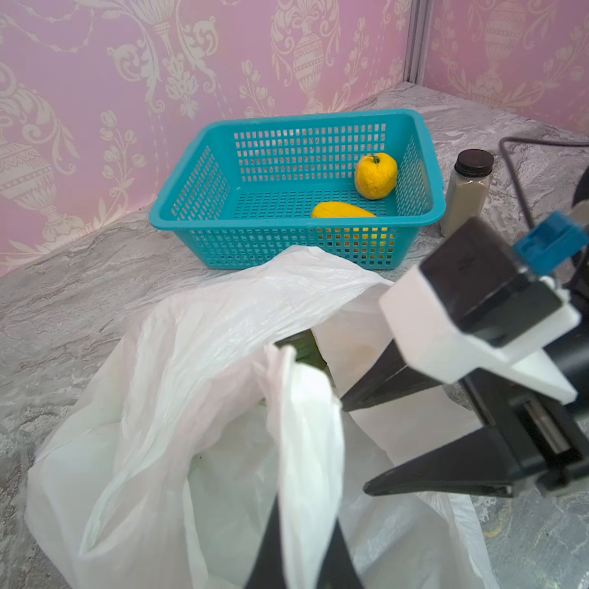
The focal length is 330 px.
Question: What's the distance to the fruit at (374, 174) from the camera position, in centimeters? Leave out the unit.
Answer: 51.3

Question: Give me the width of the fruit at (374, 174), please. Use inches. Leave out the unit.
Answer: 2.6

